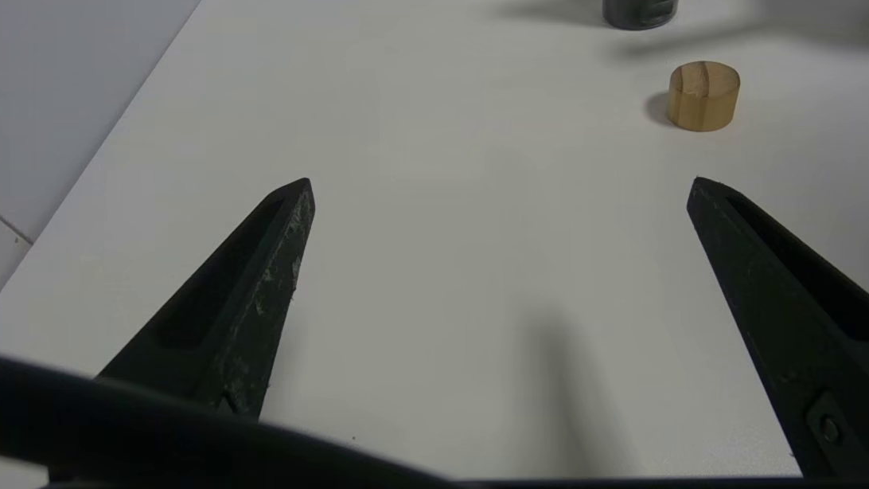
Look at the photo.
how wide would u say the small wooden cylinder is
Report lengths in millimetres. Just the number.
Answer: 31
